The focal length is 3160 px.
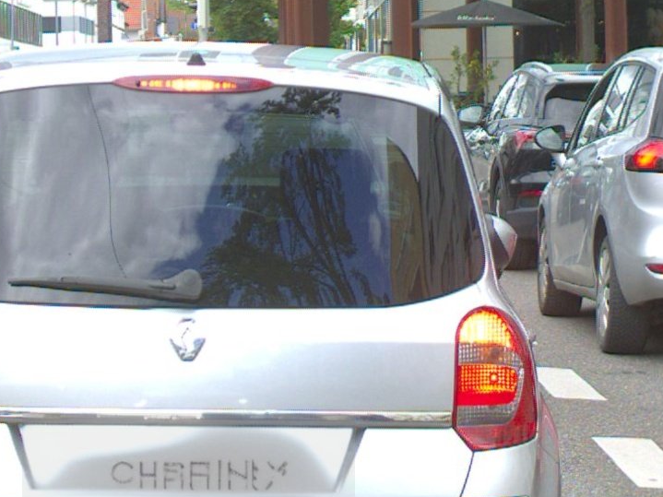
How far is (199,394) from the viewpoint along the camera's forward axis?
270 inches

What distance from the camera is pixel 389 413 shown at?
6.73m

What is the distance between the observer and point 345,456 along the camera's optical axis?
6749 mm

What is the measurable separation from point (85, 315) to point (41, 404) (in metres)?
0.21

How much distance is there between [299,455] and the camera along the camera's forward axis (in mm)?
6716

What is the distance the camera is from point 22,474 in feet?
21.8

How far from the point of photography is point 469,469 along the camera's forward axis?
22.2ft

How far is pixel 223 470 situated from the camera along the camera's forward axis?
6.69 metres

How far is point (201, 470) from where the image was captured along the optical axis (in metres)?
6.69

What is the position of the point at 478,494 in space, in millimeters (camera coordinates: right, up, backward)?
(311, -518, -6734)

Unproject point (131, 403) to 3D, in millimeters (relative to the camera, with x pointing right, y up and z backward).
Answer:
(-423, -325, -6696)

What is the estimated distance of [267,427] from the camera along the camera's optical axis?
674cm

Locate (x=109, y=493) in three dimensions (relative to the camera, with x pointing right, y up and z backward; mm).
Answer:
(-471, -517, -6710)
